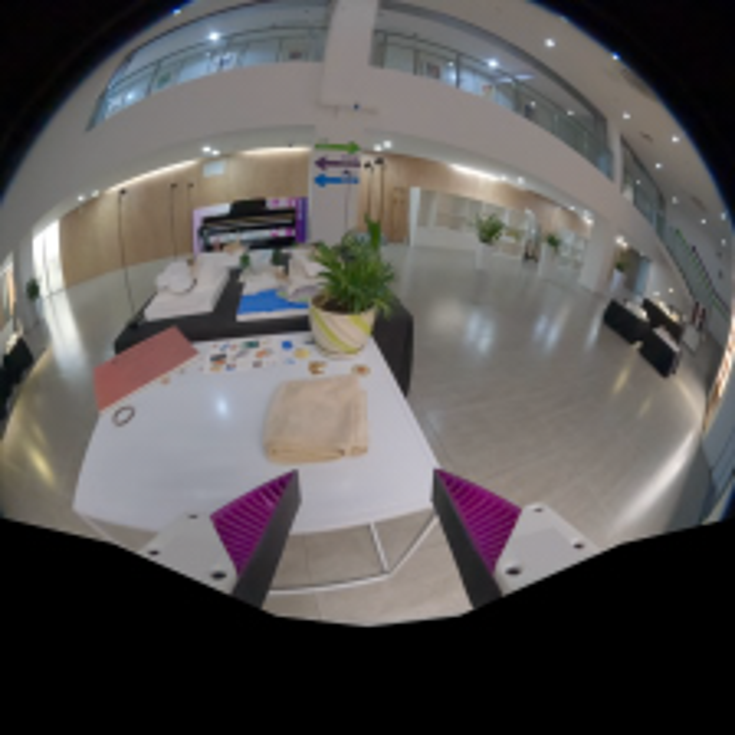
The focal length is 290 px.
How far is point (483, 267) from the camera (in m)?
5.10
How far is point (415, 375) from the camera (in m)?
2.14
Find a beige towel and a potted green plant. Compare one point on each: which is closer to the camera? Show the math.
Beige towel: at (319, 418), depth ≈ 57.1 cm
Potted green plant: at (356, 277), depth ≈ 66.6 cm
Compare the depths: 57.1 < 66.6
Answer: beige towel
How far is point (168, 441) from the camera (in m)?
0.49
